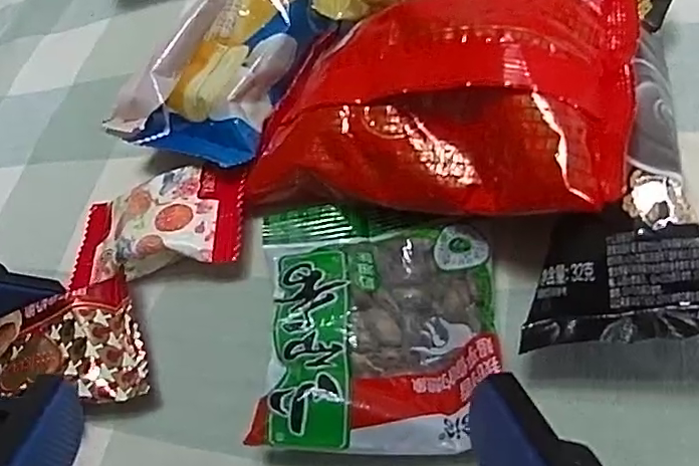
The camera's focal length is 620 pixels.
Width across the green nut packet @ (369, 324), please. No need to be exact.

around 56 millimetres

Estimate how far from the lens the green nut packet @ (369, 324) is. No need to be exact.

around 144 millimetres

